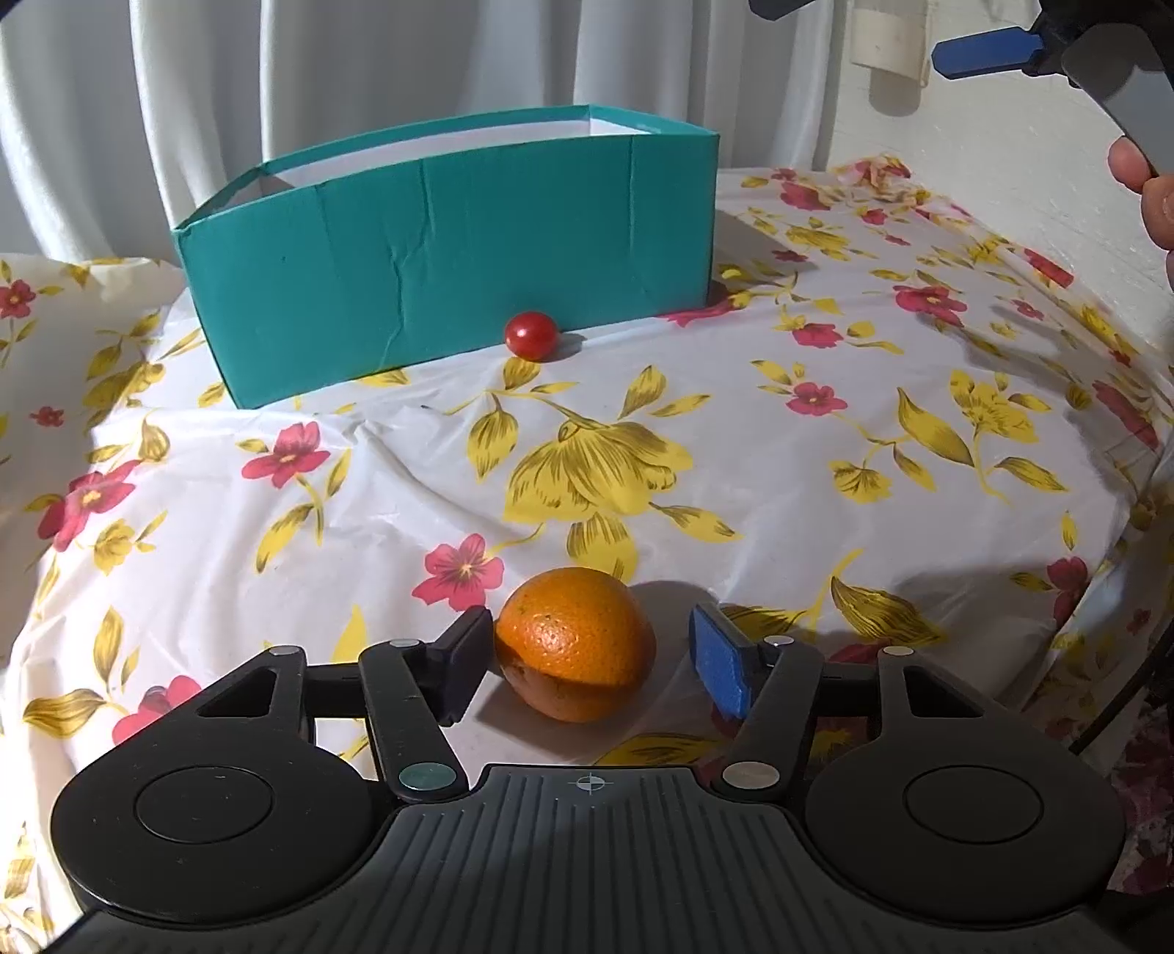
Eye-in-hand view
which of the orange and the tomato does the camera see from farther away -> the tomato
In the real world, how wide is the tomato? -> about 28 mm
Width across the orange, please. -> about 38 mm
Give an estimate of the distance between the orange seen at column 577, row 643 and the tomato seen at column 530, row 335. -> about 187 mm
